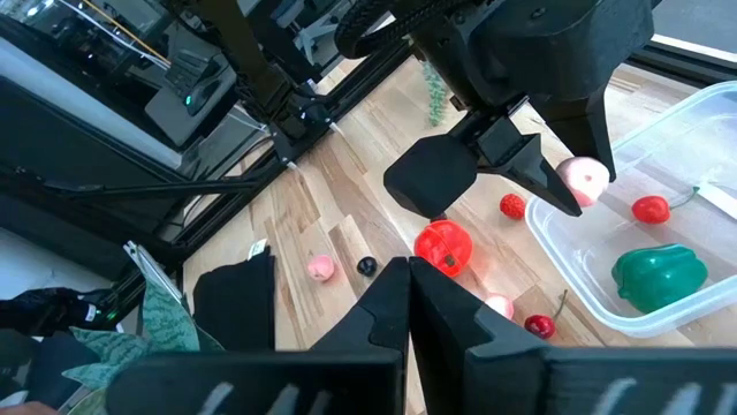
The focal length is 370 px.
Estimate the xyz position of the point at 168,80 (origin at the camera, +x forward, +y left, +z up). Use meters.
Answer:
(1.287, 0.717, 0.442)

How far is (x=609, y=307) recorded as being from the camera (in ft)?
1.003

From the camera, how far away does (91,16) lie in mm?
2671

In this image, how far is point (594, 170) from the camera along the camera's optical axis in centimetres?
23.4

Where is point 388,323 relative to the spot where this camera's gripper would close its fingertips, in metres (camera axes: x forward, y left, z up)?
(-0.043, 0.008, -0.002)

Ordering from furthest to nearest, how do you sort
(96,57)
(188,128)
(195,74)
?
(96,57) > (195,74) > (188,128)

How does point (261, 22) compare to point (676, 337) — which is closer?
point (676, 337)

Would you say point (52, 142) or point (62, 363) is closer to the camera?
point (62, 363)

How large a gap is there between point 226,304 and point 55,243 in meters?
2.569

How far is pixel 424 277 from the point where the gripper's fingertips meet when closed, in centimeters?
2.0

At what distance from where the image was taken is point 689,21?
39.4cm

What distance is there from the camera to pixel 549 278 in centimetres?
34.4

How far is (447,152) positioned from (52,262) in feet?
10.005

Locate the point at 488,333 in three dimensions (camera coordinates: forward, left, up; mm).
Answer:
(63, -19, -21)

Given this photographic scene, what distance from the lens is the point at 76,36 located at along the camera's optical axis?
2.952 metres

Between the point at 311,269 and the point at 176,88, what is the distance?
3.195ft

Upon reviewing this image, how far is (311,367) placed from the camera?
0.115ft

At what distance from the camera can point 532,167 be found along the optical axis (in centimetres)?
22.3

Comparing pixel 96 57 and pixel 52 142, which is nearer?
pixel 52 142

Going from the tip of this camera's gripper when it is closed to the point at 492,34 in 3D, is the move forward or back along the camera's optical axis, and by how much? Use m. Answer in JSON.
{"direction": "forward", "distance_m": 0.067}

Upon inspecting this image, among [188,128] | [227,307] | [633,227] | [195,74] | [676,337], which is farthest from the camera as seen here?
[195,74]

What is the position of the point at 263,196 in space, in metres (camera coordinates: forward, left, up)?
(0.721, 0.217, 0.022)

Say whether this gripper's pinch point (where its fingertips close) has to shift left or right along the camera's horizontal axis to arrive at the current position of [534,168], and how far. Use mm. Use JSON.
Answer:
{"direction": "right", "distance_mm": 85}

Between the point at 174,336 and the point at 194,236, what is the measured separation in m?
0.495

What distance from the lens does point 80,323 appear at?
0.770 meters

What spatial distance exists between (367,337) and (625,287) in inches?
11.33

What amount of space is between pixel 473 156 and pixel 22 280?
2961mm
